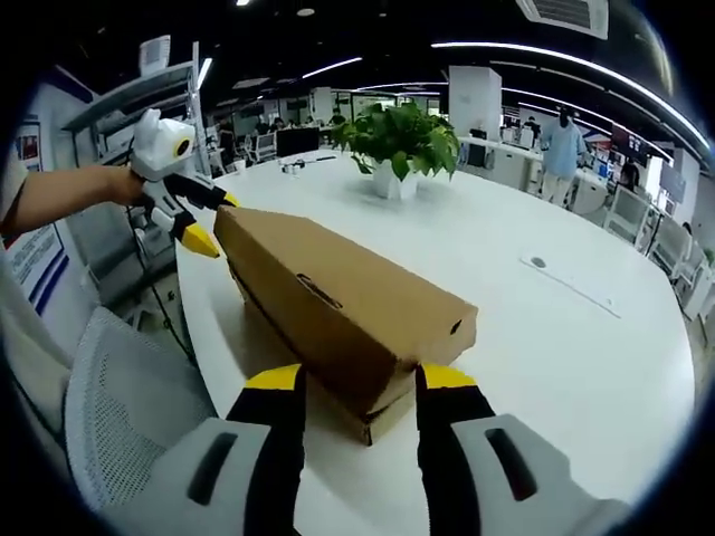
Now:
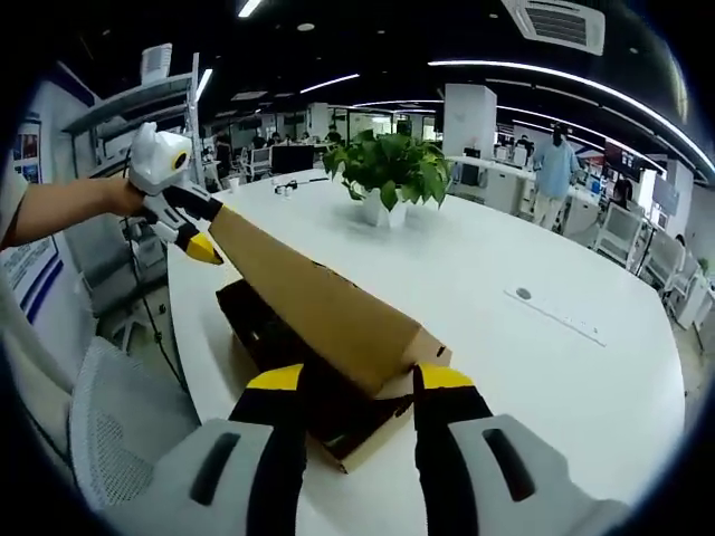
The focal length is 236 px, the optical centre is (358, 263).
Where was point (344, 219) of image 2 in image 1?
[355, 193]
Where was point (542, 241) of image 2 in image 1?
[552, 216]
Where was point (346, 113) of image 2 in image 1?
[350, 96]
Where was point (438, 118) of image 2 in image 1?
[443, 100]
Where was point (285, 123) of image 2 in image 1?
[288, 108]
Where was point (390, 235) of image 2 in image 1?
[401, 206]
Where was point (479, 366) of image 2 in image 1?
[500, 330]
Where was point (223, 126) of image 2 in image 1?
[226, 115]
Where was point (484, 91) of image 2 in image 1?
[488, 72]
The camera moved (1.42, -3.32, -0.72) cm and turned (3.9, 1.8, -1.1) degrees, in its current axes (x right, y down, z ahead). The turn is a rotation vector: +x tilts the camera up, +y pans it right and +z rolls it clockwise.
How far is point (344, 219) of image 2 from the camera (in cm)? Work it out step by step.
Match in image 1: (355, 193)
Lens distortion: small
Without the rotation = (355, 193) rotated by (-3.9, -1.8, 1.1) degrees = (349, 210)
Shift in y = 210 - 219 = -9 px, too small to triangulate
Depth: about 78.0 cm
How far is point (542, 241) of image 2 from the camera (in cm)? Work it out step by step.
Match in image 1: (552, 216)
Lens distortion: too large to triangulate
Depth: about 64.8 cm
